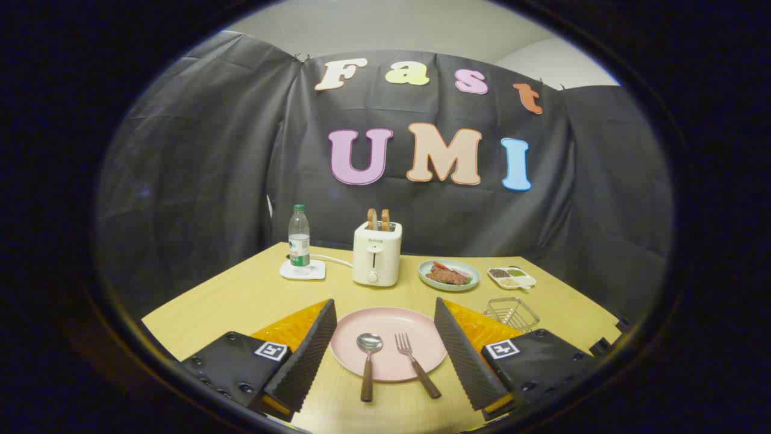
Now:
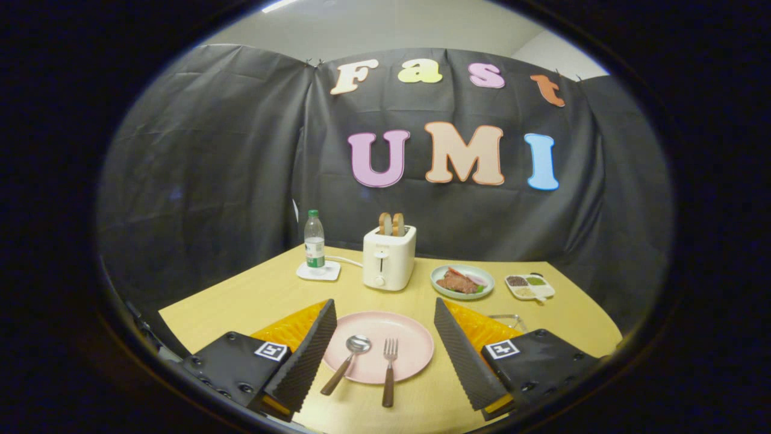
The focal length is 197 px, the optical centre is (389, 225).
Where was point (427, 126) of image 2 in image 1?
[411, 127]
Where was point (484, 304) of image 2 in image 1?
[474, 295]
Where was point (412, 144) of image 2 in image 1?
[394, 143]
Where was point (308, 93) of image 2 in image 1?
[292, 87]
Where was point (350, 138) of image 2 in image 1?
[331, 135]
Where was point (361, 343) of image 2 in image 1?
[372, 340]
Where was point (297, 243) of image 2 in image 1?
[273, 242]
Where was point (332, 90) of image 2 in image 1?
[317, 86]
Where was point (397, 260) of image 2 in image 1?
[389, 255]
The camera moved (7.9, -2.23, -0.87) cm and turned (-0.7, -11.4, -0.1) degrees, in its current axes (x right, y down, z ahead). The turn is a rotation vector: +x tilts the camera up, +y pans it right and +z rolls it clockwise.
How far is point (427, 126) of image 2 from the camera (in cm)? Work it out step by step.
In image 1: (411, 127)
Lens distortion: too large to triangulate
Depth by eye: about 75.6 cm
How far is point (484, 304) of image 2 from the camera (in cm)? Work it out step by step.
In image 1: (474, 295)
Lens distortion: too large to triangulate
Depth by eye: about 43.8 cm
